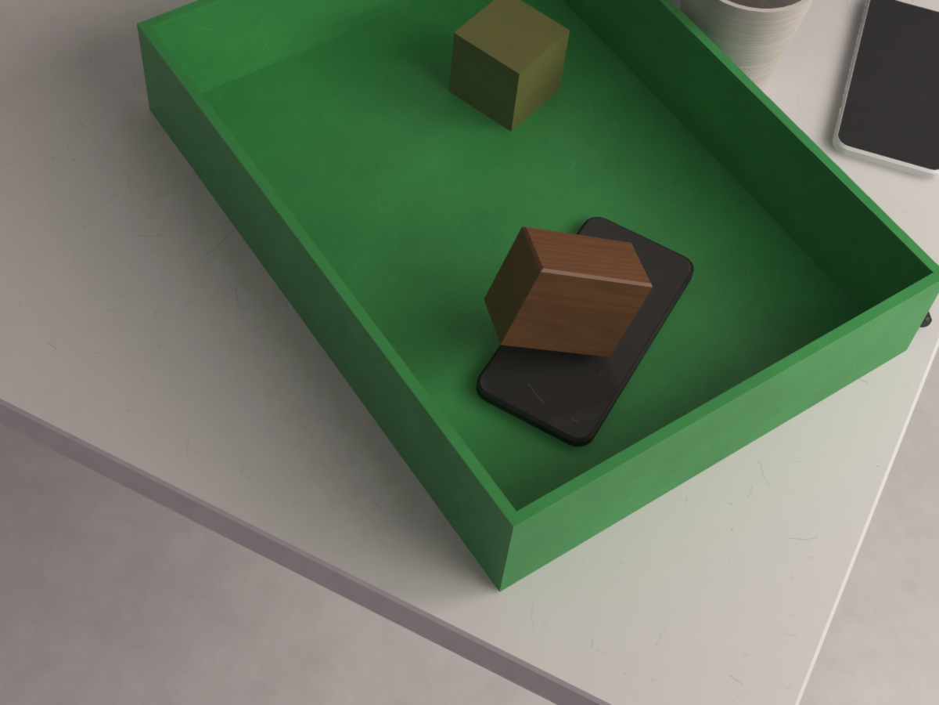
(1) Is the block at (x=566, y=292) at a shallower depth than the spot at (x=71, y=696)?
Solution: Yes
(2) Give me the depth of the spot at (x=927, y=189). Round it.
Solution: Approximately 38 inches
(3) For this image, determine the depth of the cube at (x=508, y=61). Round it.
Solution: Approximately 37 inches
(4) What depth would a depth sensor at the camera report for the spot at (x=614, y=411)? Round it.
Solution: Approximately 34 inches
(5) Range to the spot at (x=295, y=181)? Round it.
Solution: Approximately 37 inches
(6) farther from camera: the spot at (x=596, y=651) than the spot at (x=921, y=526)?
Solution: No
